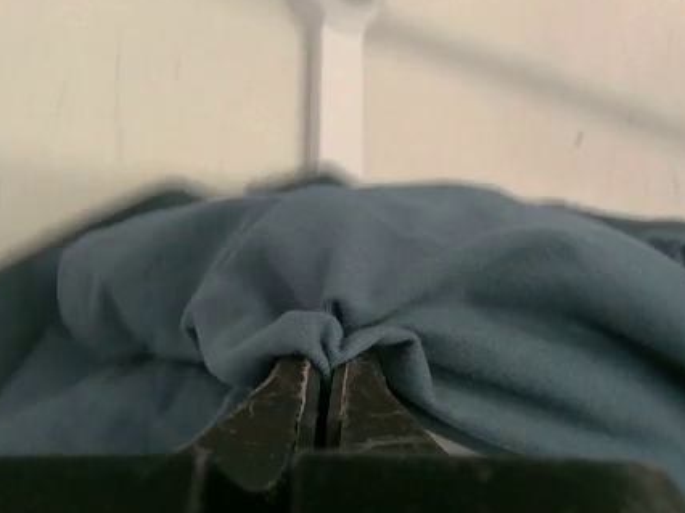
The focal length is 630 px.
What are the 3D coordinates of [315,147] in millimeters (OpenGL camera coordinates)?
(-15, 64, -373)

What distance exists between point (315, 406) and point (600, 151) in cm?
46.6

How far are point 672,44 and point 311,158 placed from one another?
425 mm

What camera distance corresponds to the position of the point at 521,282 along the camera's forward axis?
0.150 meters

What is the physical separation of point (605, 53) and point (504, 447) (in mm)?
500

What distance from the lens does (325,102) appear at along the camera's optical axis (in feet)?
1.241

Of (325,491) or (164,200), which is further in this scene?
(164,200)

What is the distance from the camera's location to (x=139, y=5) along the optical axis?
0.365 metres

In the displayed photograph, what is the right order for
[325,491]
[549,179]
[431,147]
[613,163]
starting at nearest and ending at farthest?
[325,491] < [431,147] < [549,179] < [613,163]

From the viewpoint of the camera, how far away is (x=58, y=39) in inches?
13.32

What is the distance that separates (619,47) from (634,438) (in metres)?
0.503

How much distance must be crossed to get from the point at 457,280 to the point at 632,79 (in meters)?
0.489

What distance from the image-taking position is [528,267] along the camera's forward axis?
5.95 inches

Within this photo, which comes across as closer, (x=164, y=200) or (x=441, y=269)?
(x=441, y=269)

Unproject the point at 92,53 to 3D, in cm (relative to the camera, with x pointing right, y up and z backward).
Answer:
(-13.4, 10.8, -34.4)

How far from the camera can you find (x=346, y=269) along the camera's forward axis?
0.485 feet

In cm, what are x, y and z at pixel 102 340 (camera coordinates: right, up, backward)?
(-8.7, -3.0, -23.0)

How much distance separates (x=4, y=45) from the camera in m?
0.325

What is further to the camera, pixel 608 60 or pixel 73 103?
pixel 608 60

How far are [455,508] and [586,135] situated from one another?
20.37 inches

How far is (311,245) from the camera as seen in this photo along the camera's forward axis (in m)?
0.157

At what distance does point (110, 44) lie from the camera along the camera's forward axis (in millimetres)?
350

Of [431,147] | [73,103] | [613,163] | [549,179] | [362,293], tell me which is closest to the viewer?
[362,293]
